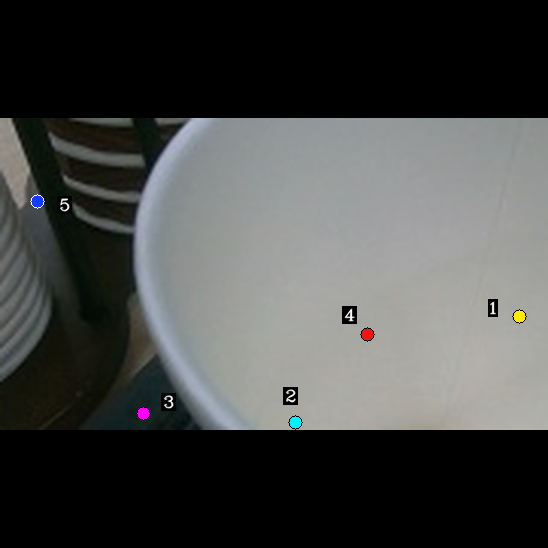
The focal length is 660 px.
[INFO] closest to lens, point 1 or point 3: Point 3.
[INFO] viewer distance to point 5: 0.26m.
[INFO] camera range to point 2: 0.10m.
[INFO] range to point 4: 0.10m.
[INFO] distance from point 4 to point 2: 0.02m.
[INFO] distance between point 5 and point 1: 0.20m.
